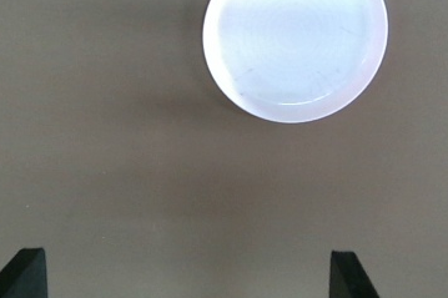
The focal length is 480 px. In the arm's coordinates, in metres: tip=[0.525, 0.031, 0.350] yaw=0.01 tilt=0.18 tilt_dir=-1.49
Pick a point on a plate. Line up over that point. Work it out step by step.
Plate: pixel (295, 31)
Where the gripper would land: (206, 48)
Error right in the image ≈ 0.090 m
Error up in the image ≈ 0.013 m
Image right, in the arm's axes = (cos(yaw), sin(yaw)) = (cos(0.01), sin(0.01)) = (1.000, 0.010)
Image up, in the arm's axes = (-sin(yaw), cos(yaw)) = (-0.010, 1.000)
Move = error right * image right + error up * image up = 0.090 * (1.000, 0.010) + 0.013 * (-0.010, 1.000) = (0.090, 0.014) m
Goal = tip + move = (0.525, 0.031) + (0.090, 0.014) = (0.615, 0.045) m
Distance to move = sqrt(0.090^2 + 0.014^2) = 0.091 m
Already lined up (within 0.02 m)? 0.091 >= 0.02, so no
